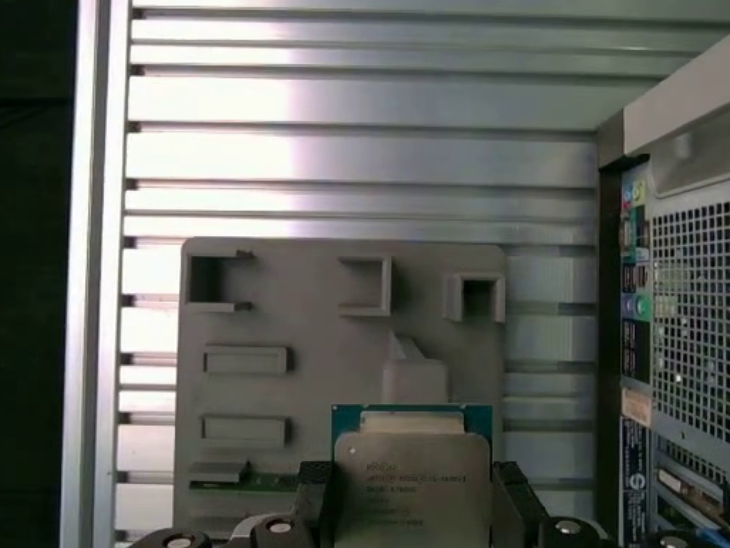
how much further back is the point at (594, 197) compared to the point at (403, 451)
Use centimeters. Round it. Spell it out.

twenty-three centimetres

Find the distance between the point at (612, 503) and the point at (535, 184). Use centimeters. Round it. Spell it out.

twenty-two centimetres

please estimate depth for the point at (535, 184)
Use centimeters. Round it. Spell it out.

thirty-eight centimetres

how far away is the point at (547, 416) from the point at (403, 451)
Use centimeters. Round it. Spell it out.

twenty-six centimetres

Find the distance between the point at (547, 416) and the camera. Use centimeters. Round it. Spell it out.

thirty-eight centimetres

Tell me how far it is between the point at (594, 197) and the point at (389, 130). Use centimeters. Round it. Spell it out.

fifteen centimetres

